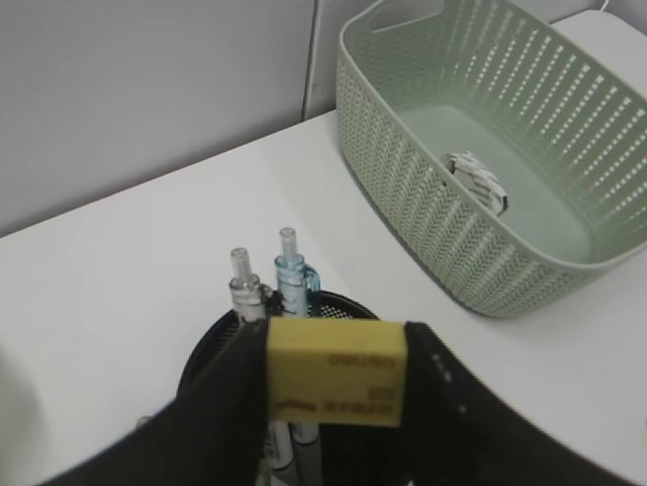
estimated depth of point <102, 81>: 262 mm
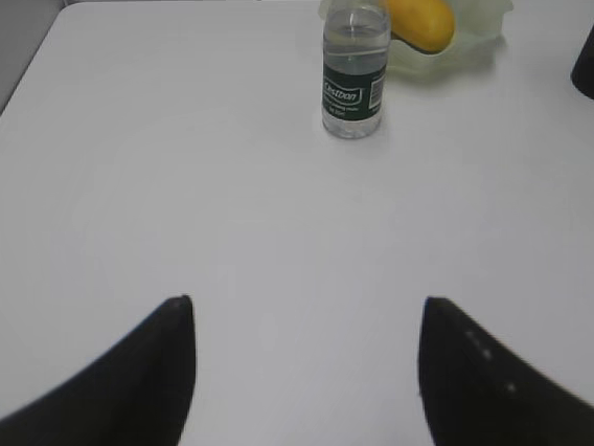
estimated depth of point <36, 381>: 358 mm
